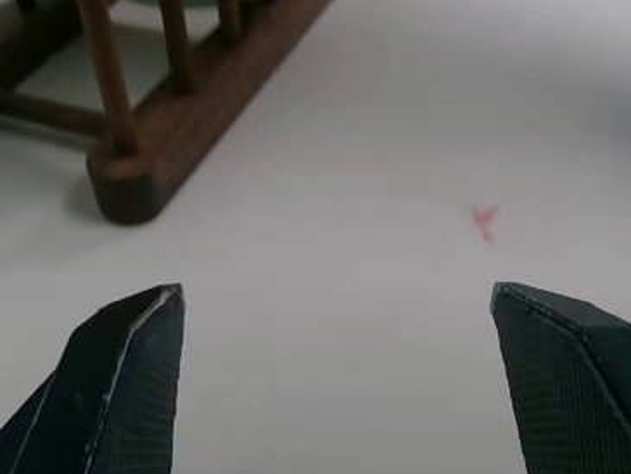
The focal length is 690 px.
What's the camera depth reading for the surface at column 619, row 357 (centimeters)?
About 7.5 cm.
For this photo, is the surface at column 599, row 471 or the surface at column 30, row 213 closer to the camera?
It looks like the surface at column 599, row 471 is nearer.
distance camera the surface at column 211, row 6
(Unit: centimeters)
The camera is 27.0 cm from the surface at column 211, row 6.
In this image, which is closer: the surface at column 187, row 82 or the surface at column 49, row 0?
The surface at column 187, row 82 is nearer the lens.
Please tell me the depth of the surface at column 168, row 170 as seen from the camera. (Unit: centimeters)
It's 22.0 cm away.
